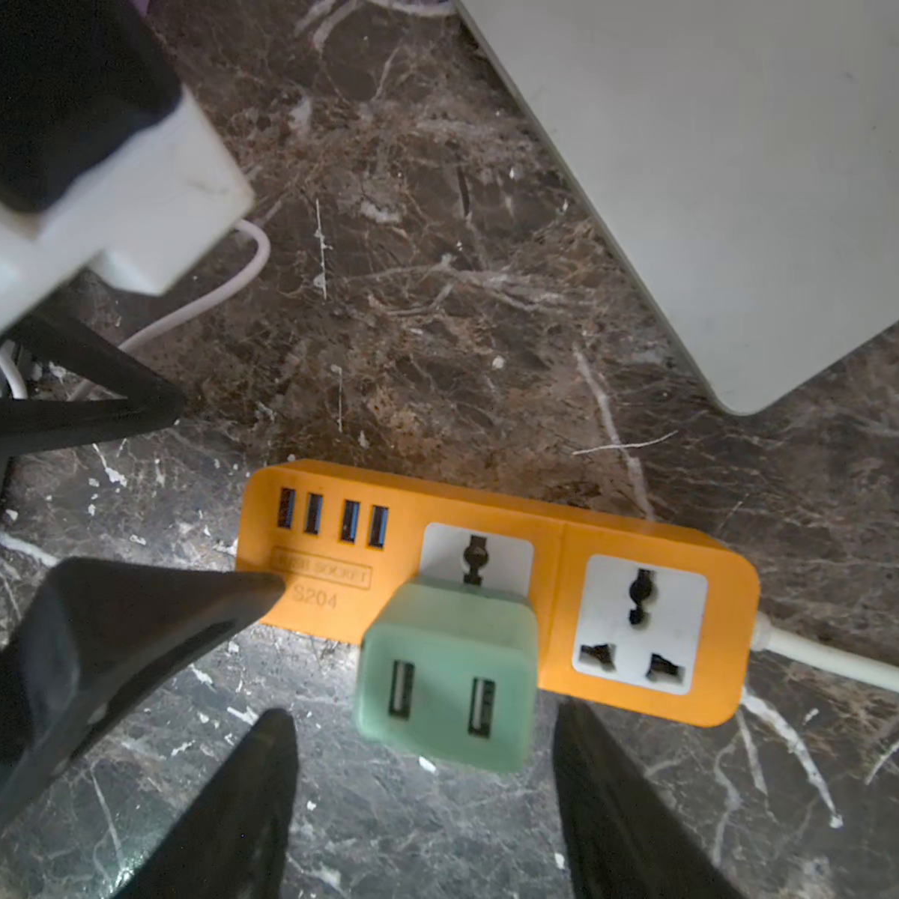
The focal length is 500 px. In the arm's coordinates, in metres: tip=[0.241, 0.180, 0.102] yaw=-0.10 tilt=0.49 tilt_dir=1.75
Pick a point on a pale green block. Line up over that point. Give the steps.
Pale green block: pixel (443, 678)
Going straight down, the gripper lands at: (438, 692)
Offset right in the image ≈ 0.002 m
Offset up in the image ≈ 0.003 m
Image right, in the arm's axes = (cos(yaw), sin(yaw)) = (cos(-0.10), sin(-0.10)) = (0.995, -0.100)
Image up, in the arm's axes = (-sin(yaw), cos(yaw)) = (0.100, 0.995)
Move = offset right × image right + offset up × image up = 0.002 × (0.995, -0.100) + 0.003 × (0.100, 0.995) = (0.002, 0.003) m
Target = tip + move = (0.241, 0.180) + (0.002, 0.003) = (0.243, 0.183) m
Distance to move = √(0.002² + 0.003²) = 0.004 m
Lined up before the move (within 0.02 m)? 0.004 < 0.02, so yes
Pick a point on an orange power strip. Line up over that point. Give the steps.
Orange power strip: pixel (563, 560)
Going straight down, the gripper lands at: (438, 692)
Offset right in the image ≈ 0.032 m
Offset up in the image ≈ 0.019 m
Image right, in the arm's axes = (cos(yaw), sin(yaw)) = (cos(-0.10), sin(-0.10)) = (0.995, -0.100)
Image up, in the arm's axes = (-sin(yaw), cos(yaw)) = (0.100, 0.995)
Move = offset right × image right + offset up × image up = 0.032 × (0.995, -0.100) + 0.019 × (0.100, 0.995) = (0.034, 0.016) m
Target = tip + move = (0.241, 0.180) + (0.034, 0.016) = (0.275, 0.196) m
Distance to move = √(0.034² + 0.016²) = 0.038 m
Lined up before the move (within 0.02 m)? 0.038 ≥ 0.02, so no
